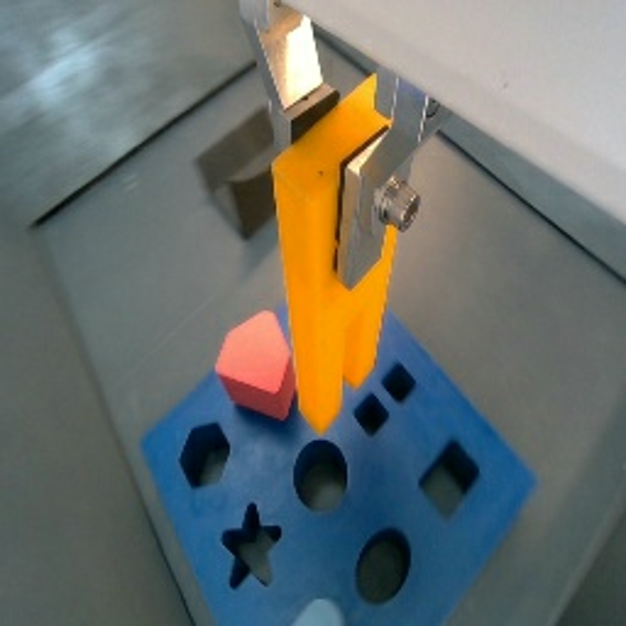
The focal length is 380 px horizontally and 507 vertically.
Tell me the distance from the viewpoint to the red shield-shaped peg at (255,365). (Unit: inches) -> 11.4 in
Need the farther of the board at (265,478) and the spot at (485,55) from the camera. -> the board at (265,478)
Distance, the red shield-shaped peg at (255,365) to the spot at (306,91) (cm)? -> 18.6 cm
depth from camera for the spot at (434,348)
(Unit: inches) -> 15.4 in
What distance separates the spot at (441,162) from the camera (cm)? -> 49.9 cm
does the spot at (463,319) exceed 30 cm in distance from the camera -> yes
